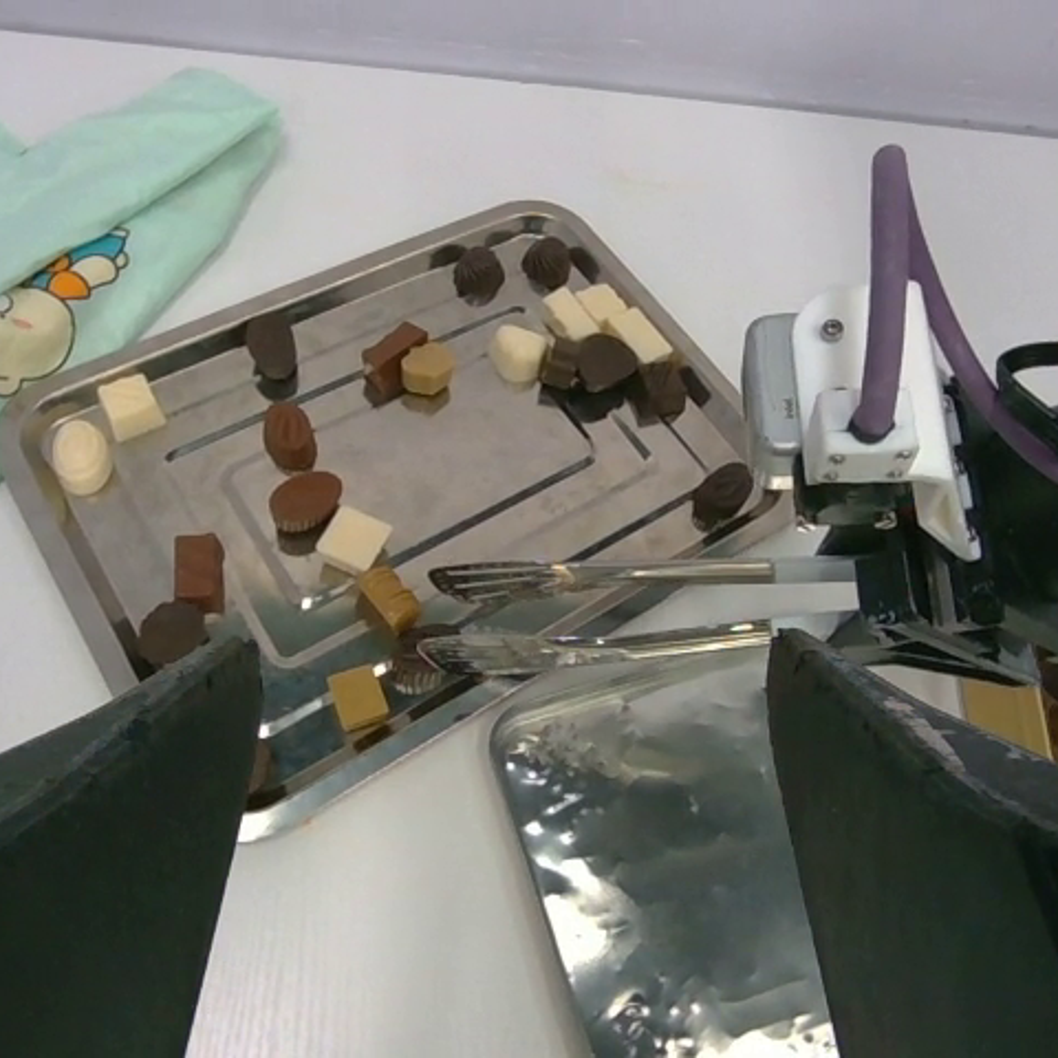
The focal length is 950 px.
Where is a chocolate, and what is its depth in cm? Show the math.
Pixel: (305, 501)
Opposite edges: (272, 519), (341, 484)
Size in the image = √((341 - 272)² + (519 - 484)²) = 77 px
Physical size ≈ 3.6 cm
Depth = focal length × physical size / size in the image = 950 × 3.6 / 77 = 44.4 cm
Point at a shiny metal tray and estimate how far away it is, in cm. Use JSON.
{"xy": [629, 748], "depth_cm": 42.4}
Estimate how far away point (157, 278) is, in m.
0.505
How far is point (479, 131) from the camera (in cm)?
62.0
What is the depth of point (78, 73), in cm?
60.0
